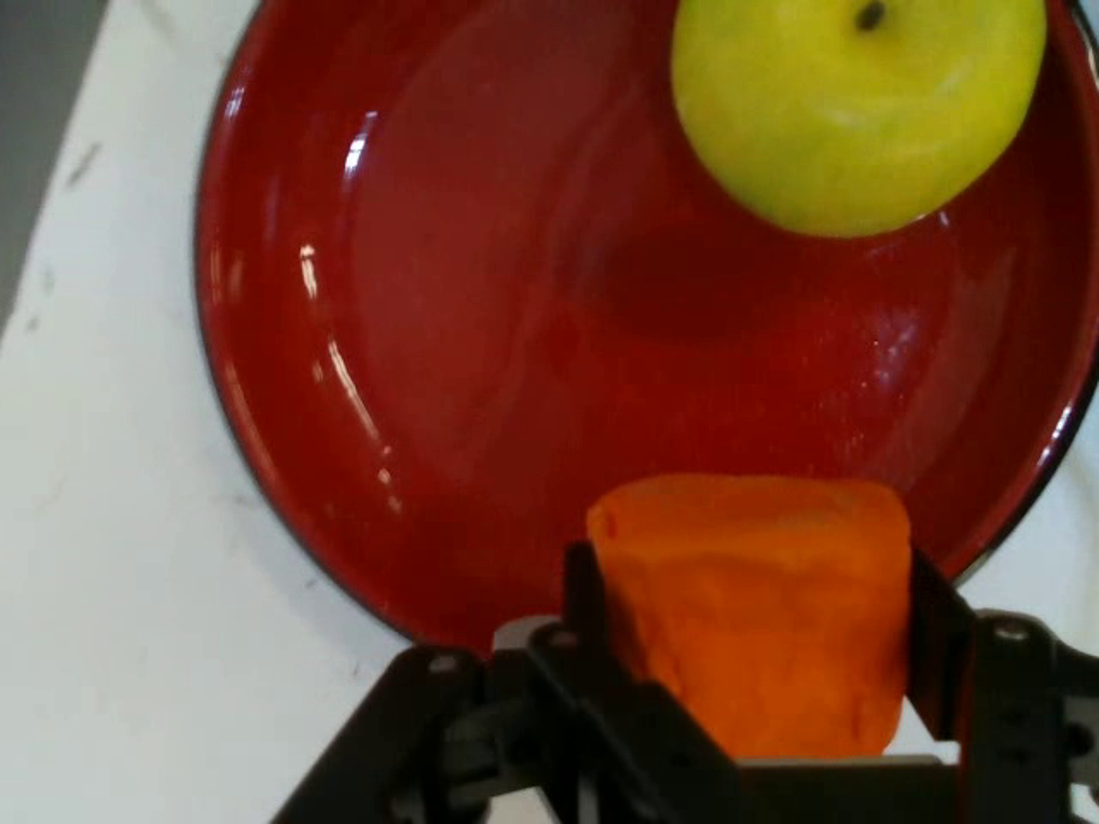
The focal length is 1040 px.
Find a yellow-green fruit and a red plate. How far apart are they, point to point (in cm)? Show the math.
Yellow-green fruit: at (842, 115), depth ≈ 23.8 cm
Red plate: at (486, 301), depth ≈ 31.5 cm
Offset in the image plane ≈ 9.2 cm
Depth offset = 31.5 - 23.8 = 7.7 cm
Distance = √(offset in the image plane² + depth offset²) = √(9.2² + 7.7²) = 12.0 cm
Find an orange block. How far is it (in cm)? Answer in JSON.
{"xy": [758, 591], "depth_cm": 15.8}
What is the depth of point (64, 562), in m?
0.35
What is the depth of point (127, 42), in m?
0.34
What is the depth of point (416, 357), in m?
0.32
